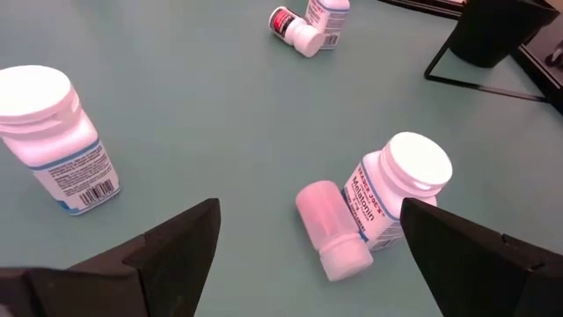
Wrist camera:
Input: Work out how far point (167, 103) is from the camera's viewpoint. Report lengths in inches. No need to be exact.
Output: Approx. 10 in
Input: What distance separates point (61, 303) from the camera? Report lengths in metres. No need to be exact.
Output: Approx. 0.04 m
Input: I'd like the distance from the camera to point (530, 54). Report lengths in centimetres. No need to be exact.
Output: Approx. 46 cm
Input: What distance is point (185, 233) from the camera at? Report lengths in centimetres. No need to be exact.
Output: Approx. 8 cm
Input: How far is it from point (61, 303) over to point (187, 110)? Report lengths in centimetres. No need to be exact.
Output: Approx. 24 cm
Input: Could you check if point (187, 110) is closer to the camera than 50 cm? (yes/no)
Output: Yes
